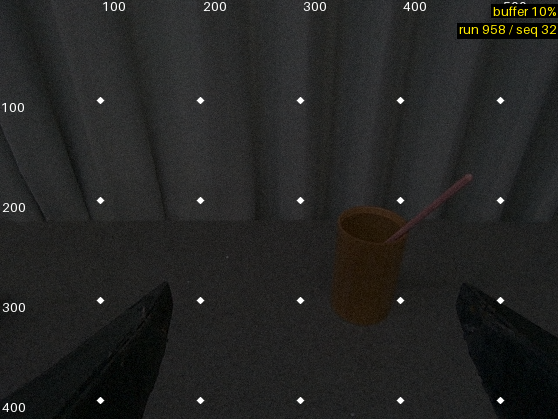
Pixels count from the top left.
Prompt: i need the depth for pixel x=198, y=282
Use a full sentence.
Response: The picture puts pixel x=198, y=282 at a depth of 50.5 centimetres.

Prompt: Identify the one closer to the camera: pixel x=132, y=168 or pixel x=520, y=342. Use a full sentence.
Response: Looking at pixel x=132, y=168 and pixel x=520, y=342, the camera sits closer to pixel x=520, y=342.

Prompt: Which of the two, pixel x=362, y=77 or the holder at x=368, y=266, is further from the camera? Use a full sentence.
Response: As for pixel x=362, y=77 and the holder at x=368, y=266, the farther away is pixel x=362, y=77.

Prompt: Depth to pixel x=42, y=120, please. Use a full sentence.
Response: The estimated depth of pixel x=42, y=120 from the camera is 54.7 centimetres.

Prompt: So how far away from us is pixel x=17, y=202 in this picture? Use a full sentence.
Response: Pixel x=17, y=202 has a depth from the camera of 62.7 centimetres.

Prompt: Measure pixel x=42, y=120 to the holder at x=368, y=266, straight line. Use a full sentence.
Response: Measured in 3D, the distance from pixel x=42, y=120 to the holder at x=368, y=266 is 54.4 centimetres.

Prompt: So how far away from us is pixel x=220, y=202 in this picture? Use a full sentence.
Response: The z-distance from the camera to pixel x=220, y=202 is 63.0 centimetres.

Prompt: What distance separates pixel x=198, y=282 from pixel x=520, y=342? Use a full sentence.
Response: The distance of pixel x=198, y=282 from pixel x=520, y=342 is about 46.7 centimetres.

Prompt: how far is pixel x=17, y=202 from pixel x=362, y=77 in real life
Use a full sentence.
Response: The distance separating pixel x=362, y=77 and pixel x=17, y=202 is roughly 64.6 centimetres.

